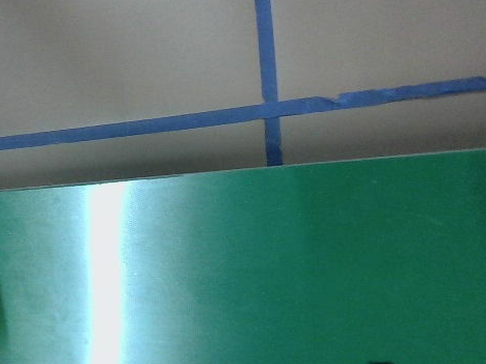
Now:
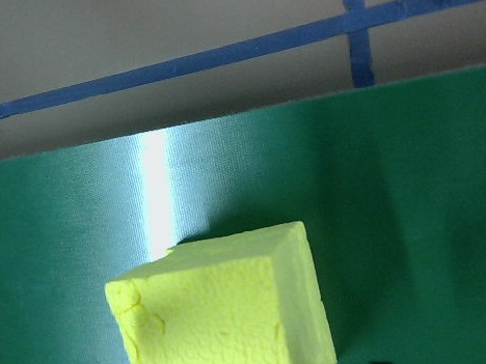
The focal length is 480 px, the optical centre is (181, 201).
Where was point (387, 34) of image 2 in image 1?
[293, 123]
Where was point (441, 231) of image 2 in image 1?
[310, 277]
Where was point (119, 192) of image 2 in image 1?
[72, 227]
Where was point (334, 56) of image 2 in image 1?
[253, 135]
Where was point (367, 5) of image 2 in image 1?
[279, 100]
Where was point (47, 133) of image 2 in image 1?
[12, 170]
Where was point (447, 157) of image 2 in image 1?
[315, 222]
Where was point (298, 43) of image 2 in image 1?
[227, 121]
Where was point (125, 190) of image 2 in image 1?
[76, 226]
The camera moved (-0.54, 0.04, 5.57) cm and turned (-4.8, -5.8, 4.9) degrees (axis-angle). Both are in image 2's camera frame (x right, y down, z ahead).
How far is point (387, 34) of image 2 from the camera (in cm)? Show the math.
Same point in image 1: (293, 123)
Lens distortion: small
Without the rotation = (293, 123) rotated by (4.8, 5.8, -4.9) degrees = (339, 66)
Parallax in x = 339 - 387 = -48 px
Pixels from centre = 339 - 181 = 158 px
Depth = (focal length · move right - pixels from centre · move ahead) / parallax = (480 · (-0.54) - 158 · 5.57) / (-48) = (-259.2 - 880.06) / (-48) = -1139.26 / (-48) = 23.7 cm
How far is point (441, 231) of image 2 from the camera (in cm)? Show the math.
Same point in image 1: (310, 277)
Lens distortion: small
Without the rotation = (310, 277) rotated by (4.8, 5.8, -4.9) degrees = (367, 224)
Parallax in x = 367 - 441 = -74 px
Pixels from centre = 367 - 181 = 186 px
Depth = (focal length · move right - pixels from centre · move ahead) / parallax = (480 · (-0.54) - 186 · 5.57) / (-74) = (-259.2 - 1036.02) / (-74) = -1295.22 / (-74) = 17.5 cm
